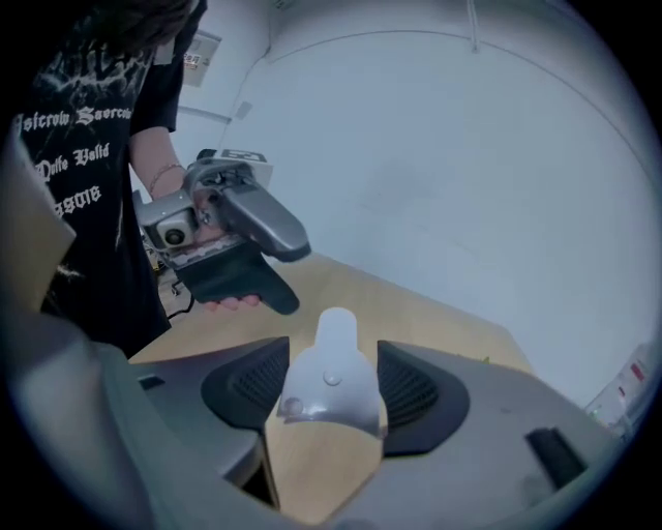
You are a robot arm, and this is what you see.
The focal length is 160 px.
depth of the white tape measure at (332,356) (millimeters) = 88
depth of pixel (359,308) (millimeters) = 369
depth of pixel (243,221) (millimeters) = 110
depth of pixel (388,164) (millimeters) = 663
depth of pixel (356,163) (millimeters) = 741
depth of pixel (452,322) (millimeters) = 419
